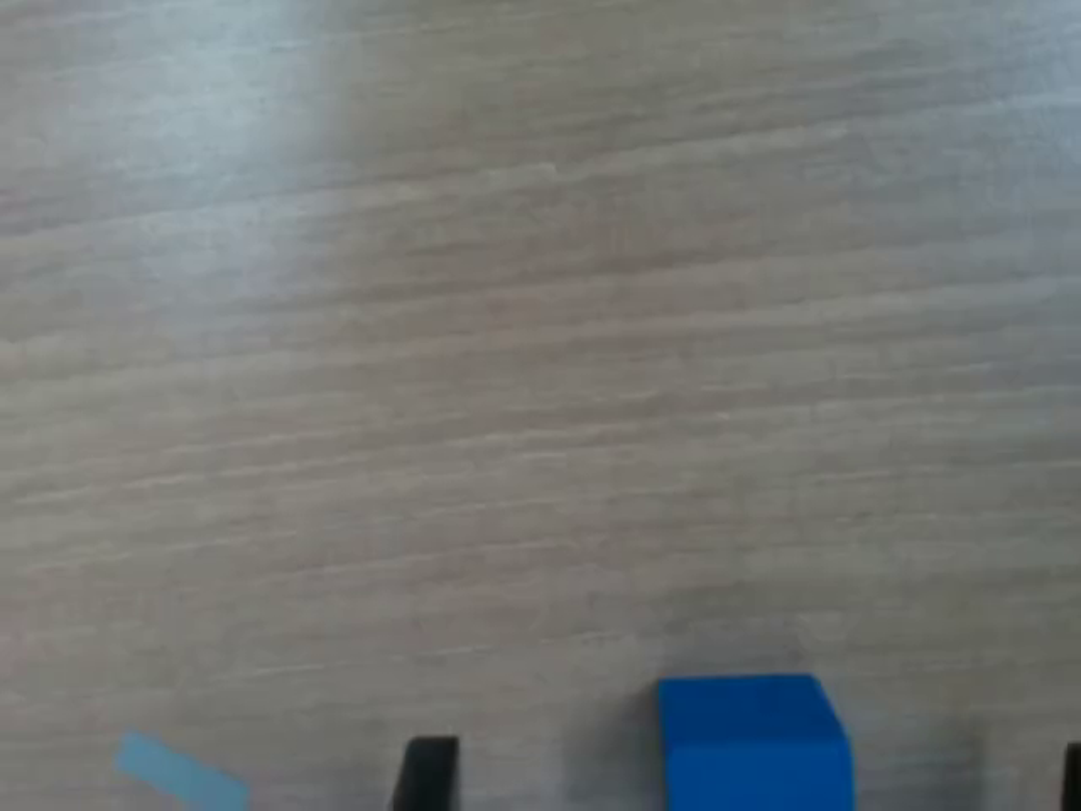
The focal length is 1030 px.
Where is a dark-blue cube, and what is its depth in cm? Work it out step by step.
Location: (752, 742)
Edges: (664, 742), (847, 742)
Apparent size = 847 - 664 = 183 px
Physical size ≈ 2.5 cm
Depth = focal length · physical size / apparent size = 1030 · 2.5 / 183 = 14.1 cm
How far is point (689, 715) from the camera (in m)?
0.155
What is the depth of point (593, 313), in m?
0.164
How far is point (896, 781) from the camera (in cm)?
16.8
